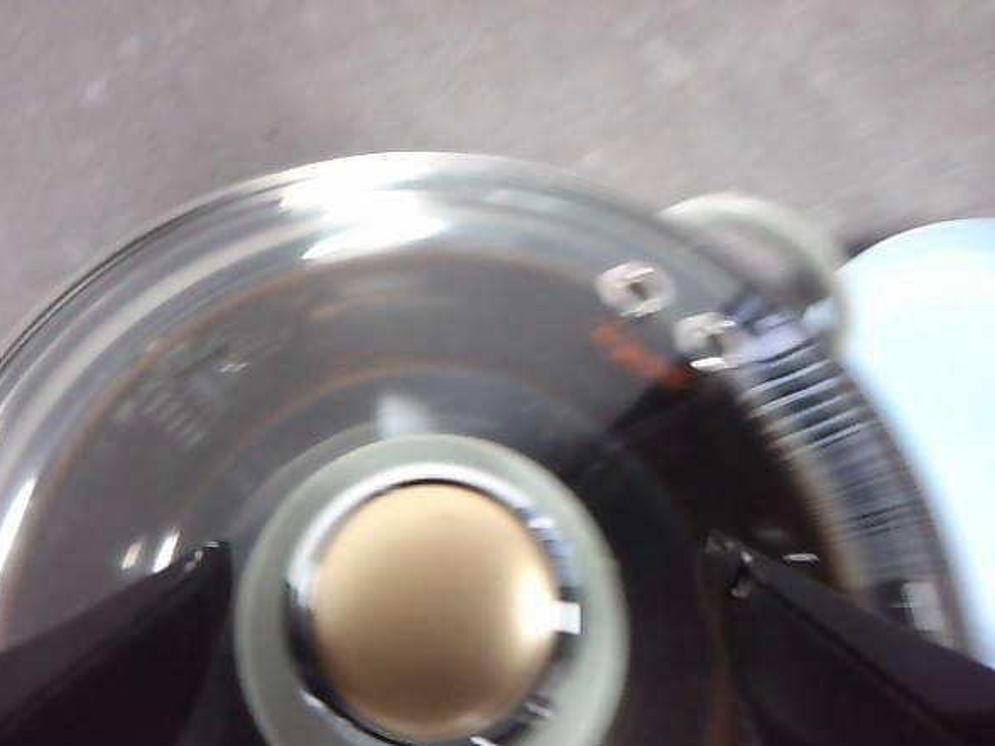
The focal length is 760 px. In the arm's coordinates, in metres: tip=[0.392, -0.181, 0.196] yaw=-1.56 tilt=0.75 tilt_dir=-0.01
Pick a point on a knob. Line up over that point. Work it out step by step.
Knob: pixel (429, 610)
Where the gripper would land: (466, 560)
Gap right in the image: about -0.006 m
Gap up in the image: about -0.009 m
Image right, in the arm's axes = (cos(yaw), sin(yaw)) = (cos(-1.56), sin(-1.56)) = (0.011, -1.000)
Image up, in the arm's axes = (-sin(yaw), cos(yaw)) = (1.000, 0.011)
Move = gap right * image right + gap up * image up = -0.006 * (0.011, -1.000) + (-0.009) * (1.000, 0.011) = (-0.009, 0.006) m
Target = tip + move = (0.392, -0.181) + (-0.009, 0.006) = (0.383, -0.175) m
Distance to move = sqrt((-0.009)^2 + 0.006^2) = 0.011 m
Lined up before moving (within 0.02 m)? 0.011 < 0.02, so yes
